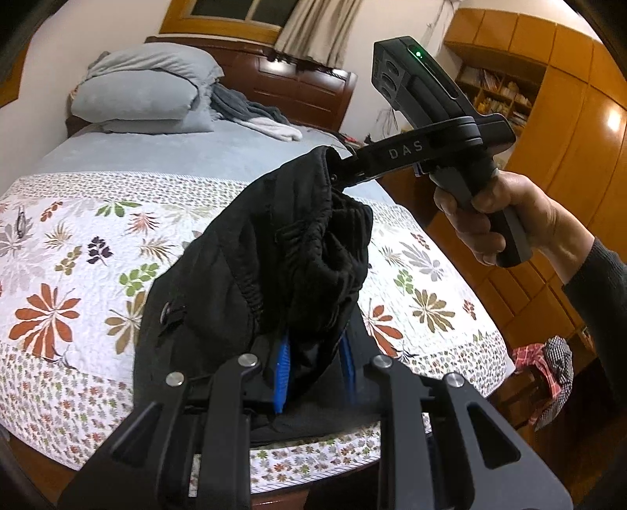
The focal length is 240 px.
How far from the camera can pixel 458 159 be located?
0.130 m

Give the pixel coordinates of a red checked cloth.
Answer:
(545, 369)

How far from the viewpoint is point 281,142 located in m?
1.221

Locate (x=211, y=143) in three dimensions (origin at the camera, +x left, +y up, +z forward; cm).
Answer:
(47.3, 51.8, 94.0)

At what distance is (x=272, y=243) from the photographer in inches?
4.65

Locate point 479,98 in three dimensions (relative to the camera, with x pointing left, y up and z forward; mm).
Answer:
(-1732, 1675, 1671)

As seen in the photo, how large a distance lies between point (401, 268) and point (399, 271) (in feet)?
0.061

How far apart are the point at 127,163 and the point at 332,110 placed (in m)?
1.697

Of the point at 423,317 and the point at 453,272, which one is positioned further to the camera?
the point at 453,272

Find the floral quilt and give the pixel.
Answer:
(78, 255)

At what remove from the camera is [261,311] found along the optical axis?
109 mm

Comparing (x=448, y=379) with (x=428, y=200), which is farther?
(x=428, y=200)

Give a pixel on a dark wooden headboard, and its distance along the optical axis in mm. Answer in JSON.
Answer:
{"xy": [306, 86], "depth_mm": 1611}

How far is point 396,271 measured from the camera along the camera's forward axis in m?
0.627

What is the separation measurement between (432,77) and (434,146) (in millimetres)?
54

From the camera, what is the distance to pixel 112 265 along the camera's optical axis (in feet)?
1.149

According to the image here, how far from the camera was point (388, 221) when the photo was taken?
0.862m

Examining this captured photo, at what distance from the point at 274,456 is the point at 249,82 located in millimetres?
2086

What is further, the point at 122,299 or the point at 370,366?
the point at 122,299

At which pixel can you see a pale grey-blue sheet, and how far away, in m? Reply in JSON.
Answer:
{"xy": [196, 153], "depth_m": 0.829}

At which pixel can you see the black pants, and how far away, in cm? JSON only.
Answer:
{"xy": [274, 251], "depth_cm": 11.7}

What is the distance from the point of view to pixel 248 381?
0.072 metres
